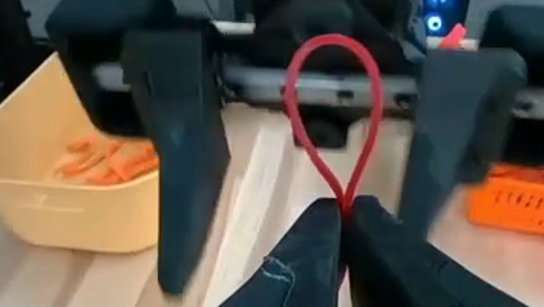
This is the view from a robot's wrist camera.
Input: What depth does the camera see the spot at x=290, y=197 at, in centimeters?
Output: approximately 40.9 centimeters
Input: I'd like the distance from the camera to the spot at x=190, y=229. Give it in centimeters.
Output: approximately 13.5 centimeters
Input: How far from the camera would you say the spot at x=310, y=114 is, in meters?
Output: approximately 0.190 meters
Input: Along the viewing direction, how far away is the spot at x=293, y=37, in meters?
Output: approximately 0.170 meters
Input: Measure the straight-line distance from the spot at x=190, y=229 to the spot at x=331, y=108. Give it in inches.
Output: approximately 3.0 inches
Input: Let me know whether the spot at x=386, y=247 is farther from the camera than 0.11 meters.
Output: nope
